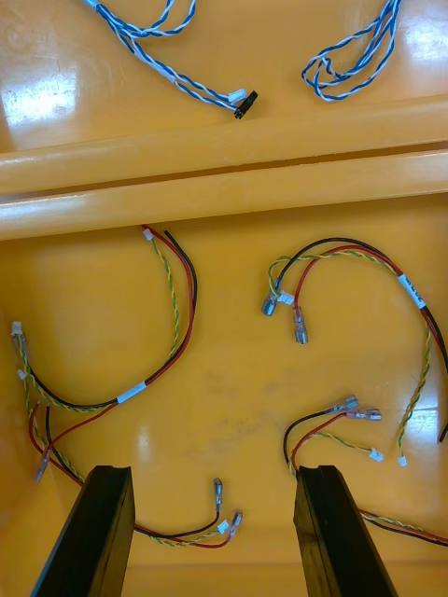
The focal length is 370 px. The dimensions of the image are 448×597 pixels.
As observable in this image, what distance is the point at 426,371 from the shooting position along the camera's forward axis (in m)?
0.221

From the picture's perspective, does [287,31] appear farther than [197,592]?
No

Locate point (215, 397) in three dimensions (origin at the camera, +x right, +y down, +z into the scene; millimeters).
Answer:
(-1, 64, 237)

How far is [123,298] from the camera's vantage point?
0.720ft

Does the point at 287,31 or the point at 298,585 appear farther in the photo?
the point at 298,585

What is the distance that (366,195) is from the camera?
0.135 m

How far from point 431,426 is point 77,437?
23.5 centimetres

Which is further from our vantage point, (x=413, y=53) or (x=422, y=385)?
(x=422, y=385)

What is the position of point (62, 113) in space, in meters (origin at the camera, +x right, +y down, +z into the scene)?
(-0.080, -0.097, 0.190)

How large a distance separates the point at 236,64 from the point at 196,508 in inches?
11.14

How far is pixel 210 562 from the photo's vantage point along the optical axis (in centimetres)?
28.1

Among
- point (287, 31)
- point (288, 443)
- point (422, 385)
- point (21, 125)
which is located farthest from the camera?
point (288, 443)

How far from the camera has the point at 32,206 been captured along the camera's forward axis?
14.3 centimetres

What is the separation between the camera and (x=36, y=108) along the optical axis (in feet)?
0.625

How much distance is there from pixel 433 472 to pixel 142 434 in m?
0.198

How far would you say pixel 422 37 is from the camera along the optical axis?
0.171 metres

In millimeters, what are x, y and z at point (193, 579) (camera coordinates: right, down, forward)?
(-17, 217, 281)

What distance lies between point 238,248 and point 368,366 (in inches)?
4.23

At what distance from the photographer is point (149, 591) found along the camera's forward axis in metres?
0.281

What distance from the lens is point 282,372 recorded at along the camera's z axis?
0.751 feet

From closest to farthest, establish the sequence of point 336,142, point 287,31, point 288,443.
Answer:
point 336,142 → point 287,31 → point 288,443

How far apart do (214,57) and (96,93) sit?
0.062 m

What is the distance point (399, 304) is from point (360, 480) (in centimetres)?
12.8
